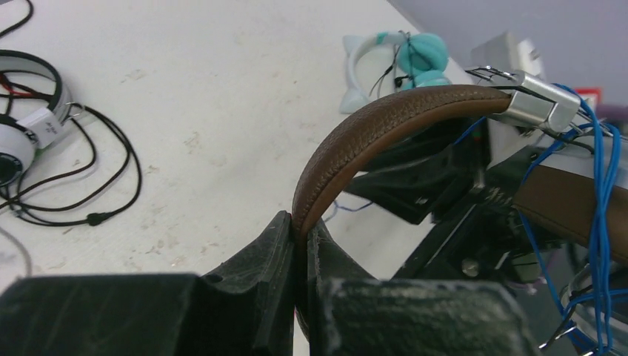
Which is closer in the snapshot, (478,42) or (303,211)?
(303,211)

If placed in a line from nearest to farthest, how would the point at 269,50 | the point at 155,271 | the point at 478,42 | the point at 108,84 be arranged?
the point at 155,271 → the point at 108,84 → the point at 269,50 → the point at 478,42

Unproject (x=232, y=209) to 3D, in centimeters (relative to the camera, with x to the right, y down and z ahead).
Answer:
(-11.4, 3.9, 45.9)

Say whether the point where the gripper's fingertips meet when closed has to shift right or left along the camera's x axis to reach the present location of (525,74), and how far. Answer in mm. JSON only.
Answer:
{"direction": "right", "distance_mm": 83}

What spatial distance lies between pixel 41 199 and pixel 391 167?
0.436 meters

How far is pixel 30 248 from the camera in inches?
15.18

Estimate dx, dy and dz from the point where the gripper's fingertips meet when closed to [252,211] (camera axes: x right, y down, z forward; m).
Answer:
(-0.082, 0.026, 0.315)

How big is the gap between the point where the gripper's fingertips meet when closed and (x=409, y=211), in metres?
0.169

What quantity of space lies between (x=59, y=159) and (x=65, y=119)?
2.19 inches

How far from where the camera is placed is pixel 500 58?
0.612 feet

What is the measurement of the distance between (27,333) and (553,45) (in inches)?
29.89

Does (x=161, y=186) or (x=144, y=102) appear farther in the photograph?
(x=144, y=102)

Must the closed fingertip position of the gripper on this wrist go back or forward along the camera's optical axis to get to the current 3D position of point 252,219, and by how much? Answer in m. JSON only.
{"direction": "forward", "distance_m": 0.312}

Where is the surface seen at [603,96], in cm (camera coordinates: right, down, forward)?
(52.0, -15.3, 56.6)

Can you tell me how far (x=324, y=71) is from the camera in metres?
0.579

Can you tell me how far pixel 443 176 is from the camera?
229 millimetres

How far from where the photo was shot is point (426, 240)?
51.7 cm

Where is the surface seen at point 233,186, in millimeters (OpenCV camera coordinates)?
(-115, 7, 471)

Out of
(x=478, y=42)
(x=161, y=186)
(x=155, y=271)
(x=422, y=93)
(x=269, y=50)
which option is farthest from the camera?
(x=478, y=42)

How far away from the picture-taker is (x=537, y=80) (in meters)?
0.115

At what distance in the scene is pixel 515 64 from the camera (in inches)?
7.01

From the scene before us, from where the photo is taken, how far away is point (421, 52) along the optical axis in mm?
565

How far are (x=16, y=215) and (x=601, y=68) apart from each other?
904 mm

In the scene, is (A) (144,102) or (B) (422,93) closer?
(B) (422,93)

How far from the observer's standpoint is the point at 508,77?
120 mm

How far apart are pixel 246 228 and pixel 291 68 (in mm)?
292

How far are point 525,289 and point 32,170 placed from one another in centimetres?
75.1
